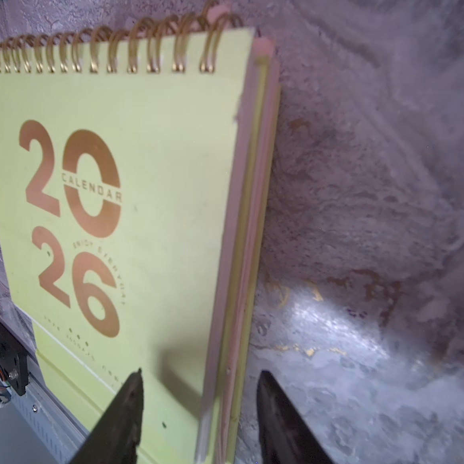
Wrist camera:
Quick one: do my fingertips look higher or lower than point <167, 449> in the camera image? higher
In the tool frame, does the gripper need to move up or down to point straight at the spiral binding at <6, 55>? up
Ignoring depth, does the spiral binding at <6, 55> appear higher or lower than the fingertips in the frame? higher
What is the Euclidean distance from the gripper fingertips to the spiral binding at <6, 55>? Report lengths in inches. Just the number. 5.9
